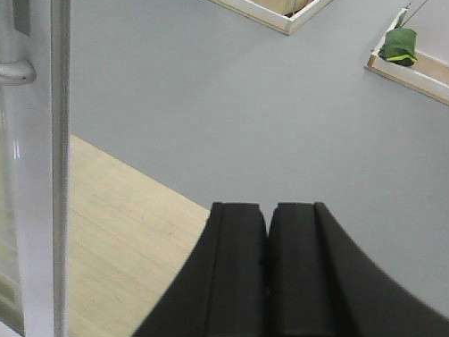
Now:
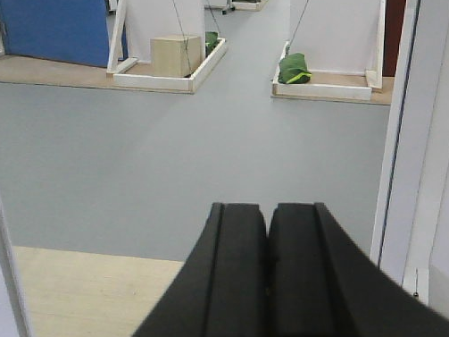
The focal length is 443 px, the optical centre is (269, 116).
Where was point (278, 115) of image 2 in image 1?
[364, 92]
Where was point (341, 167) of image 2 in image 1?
[409, 177]
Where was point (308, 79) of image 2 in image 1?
[411, 63]
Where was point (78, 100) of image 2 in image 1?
[179, 3]
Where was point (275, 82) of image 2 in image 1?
[374, 54]
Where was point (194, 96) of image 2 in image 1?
[288, 38]
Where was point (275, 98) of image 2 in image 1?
[368, 71]
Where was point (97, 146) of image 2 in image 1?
[182, 61]
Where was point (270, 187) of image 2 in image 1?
[329, 170]
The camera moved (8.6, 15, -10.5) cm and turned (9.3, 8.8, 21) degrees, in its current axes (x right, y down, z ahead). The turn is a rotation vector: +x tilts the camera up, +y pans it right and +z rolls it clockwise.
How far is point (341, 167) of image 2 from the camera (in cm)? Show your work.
In image 1: (409, 177)
Lens distortion: small
Without the rotation = (409, 177) rotated by (-9.3, -8.8, -21) degrees = (366, 205)
Shift in y = 205 − 167 = 38 px
Pixels from centre = 205 − 116 = 89 px
Depth = (focal length × move down − pixels from centre × move ahead) / shift = (443 × 15 − 89 × (-10.5)) / 38 = (6645 − (-934.5)) / 38 = 7579.5 / 38 = 199.5 cm
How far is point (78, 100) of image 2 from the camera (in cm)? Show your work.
In image 1: (179, 3)
Lens distortion: small
Without the rotation = (179, 3) rotated by (-9.3, -8.8, -21) degrees = (86, 125)
Shift in y = 125 − 100 = 25 px
Pixels from centre = 125 − 116 = 9 px
Depth = (focal length × move down − pixels from centre × move ahead) / shift = (443 × 15 − 9 × (-10.5)) / 25 = (6645 − (-94.5)) / 25 = 6739.5 / 25 = 269.6 cm
